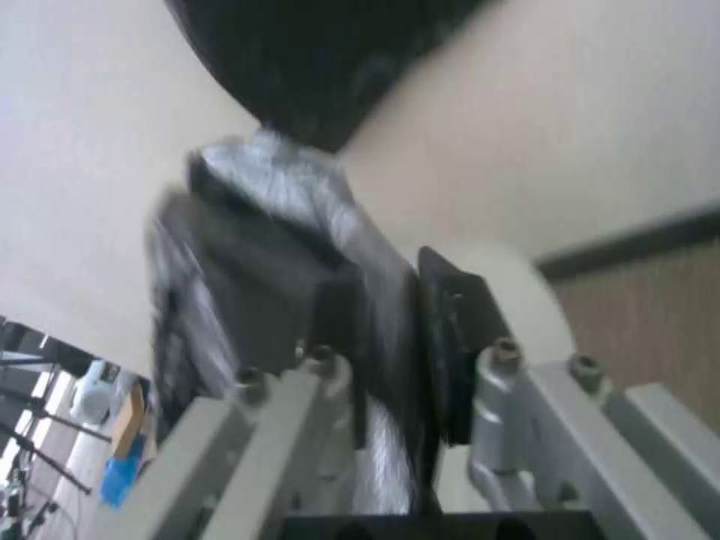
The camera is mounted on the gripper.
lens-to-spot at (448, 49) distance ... 39.1 cm
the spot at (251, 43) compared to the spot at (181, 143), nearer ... The spot at (251, 43)
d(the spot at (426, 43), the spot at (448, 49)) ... 3.1 cm
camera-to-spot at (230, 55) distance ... 38.5 cm
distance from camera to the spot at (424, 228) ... 59.8 cm
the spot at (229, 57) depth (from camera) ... 38.6 cm
